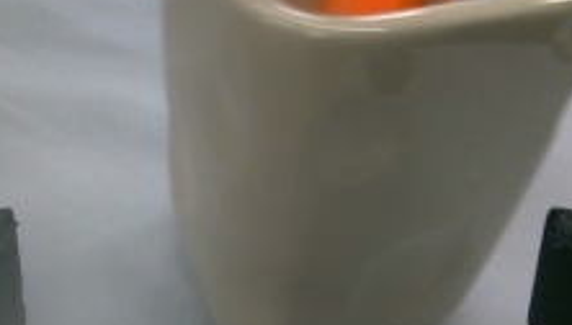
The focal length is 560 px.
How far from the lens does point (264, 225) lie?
0.117 metres

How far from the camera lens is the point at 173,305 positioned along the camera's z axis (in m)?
0.170

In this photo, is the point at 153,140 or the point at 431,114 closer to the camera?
the point at 431,114

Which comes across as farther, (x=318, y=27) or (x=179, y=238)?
(x=179, y=238)

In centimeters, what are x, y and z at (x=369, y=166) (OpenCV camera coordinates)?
(1.5, 0.1, 10.8)

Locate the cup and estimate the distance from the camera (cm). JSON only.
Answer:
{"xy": [351, 181], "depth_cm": 11.0}

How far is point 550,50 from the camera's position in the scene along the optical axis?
0.358ft

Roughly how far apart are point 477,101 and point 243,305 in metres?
0.071

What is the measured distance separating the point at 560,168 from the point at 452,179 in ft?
0.488

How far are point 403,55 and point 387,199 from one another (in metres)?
0.034

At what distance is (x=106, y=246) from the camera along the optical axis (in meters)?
0.184

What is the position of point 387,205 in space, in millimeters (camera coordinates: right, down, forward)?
(21, 9, 119)

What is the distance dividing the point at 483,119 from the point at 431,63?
2.2cm

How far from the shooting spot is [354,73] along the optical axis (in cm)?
9.4

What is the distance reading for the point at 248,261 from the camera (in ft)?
0.416

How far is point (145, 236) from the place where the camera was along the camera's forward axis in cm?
19.0

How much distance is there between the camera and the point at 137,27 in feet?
1.000

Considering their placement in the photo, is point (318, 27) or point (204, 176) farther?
point (204, 176)
